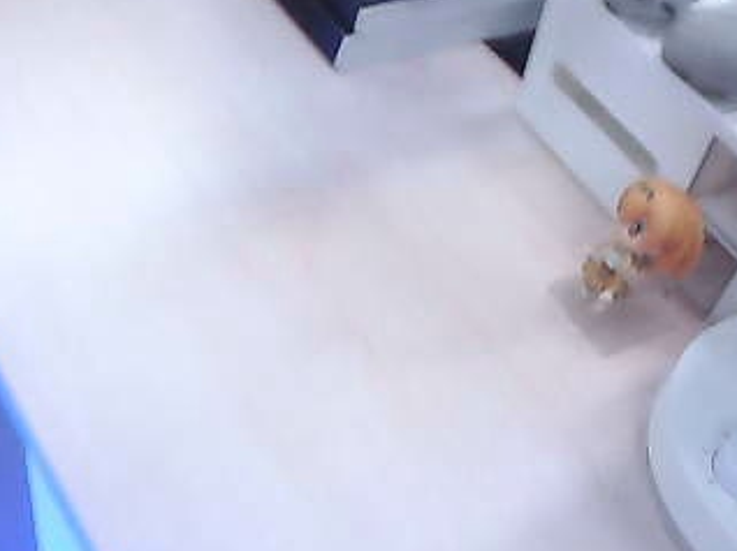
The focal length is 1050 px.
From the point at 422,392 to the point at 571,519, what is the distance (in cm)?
10.9

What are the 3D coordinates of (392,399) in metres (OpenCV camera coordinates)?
(0.014, 0.070, 0.591)

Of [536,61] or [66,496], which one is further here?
[536,61]

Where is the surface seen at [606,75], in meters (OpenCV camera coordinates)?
(0.157, -0.133, 0.699)

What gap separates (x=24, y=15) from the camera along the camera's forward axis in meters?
0.789

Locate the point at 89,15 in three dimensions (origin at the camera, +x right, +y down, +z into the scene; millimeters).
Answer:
(-208, -194, 803)

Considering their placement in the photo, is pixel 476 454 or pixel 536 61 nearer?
pixel 476 454

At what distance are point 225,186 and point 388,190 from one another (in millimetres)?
109

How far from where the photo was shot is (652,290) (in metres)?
0.681

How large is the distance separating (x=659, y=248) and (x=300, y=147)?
10.32 inches

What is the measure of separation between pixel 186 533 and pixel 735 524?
26.9 centimetres

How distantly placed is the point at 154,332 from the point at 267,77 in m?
0.260

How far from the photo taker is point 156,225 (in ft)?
2.163

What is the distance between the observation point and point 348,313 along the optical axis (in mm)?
631

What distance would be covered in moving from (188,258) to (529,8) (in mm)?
387

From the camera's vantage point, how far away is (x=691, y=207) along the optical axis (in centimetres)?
60.1

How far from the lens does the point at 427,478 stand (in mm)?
558

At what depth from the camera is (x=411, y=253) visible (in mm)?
677

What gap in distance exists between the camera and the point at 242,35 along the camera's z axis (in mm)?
815

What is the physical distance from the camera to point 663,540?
1.812 ft
